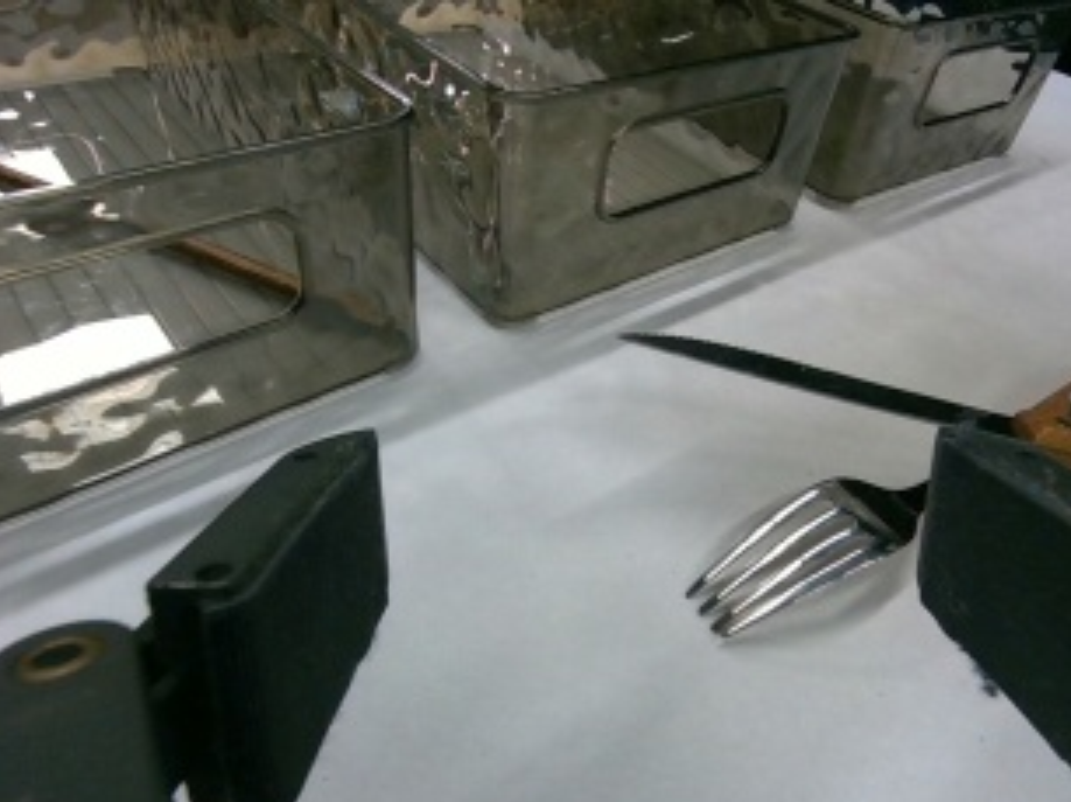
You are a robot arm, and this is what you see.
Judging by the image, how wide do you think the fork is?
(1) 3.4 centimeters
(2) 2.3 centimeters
2
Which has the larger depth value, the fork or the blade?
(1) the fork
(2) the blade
2
